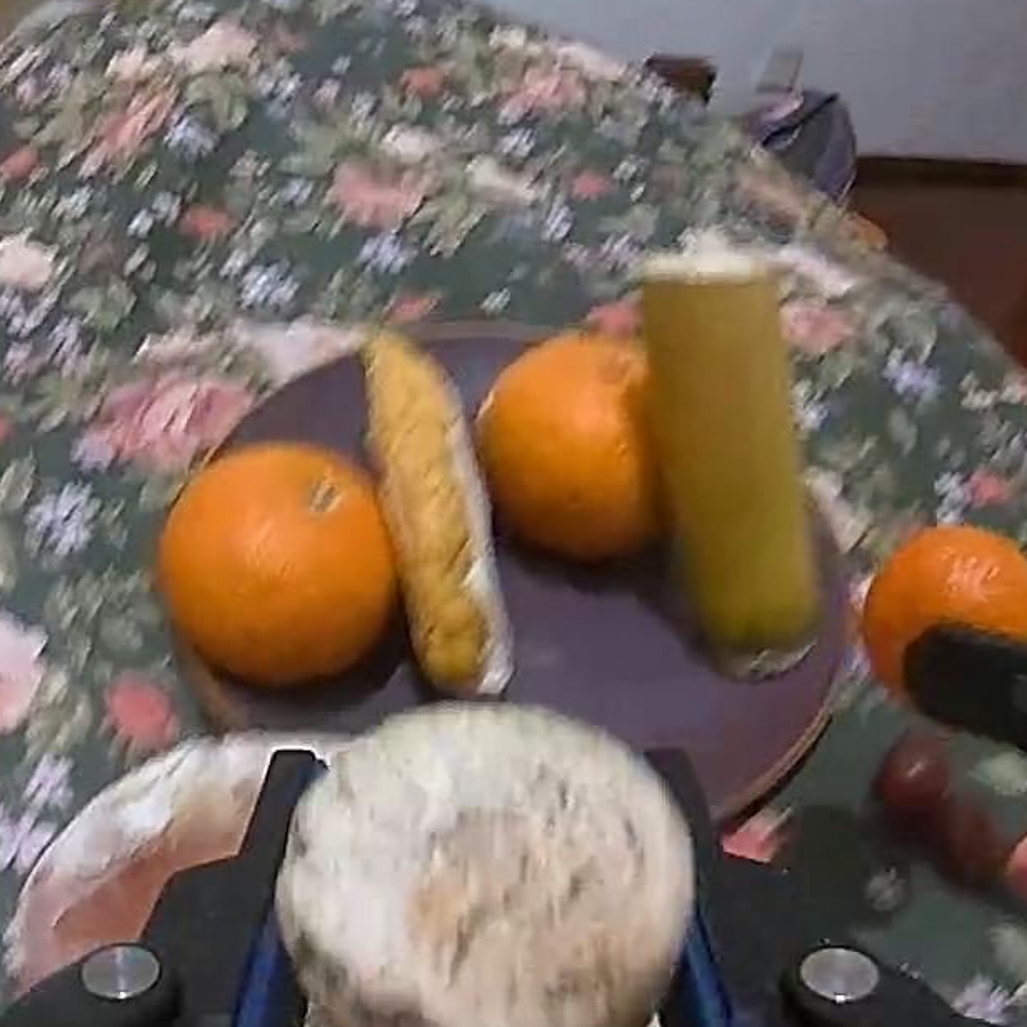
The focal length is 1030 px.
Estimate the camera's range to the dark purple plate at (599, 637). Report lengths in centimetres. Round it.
28 cm.
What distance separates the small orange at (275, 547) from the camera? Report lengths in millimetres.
237 mm.
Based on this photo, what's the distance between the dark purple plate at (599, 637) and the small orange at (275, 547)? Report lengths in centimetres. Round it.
10 cm.
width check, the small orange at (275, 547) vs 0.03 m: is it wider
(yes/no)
Yes.
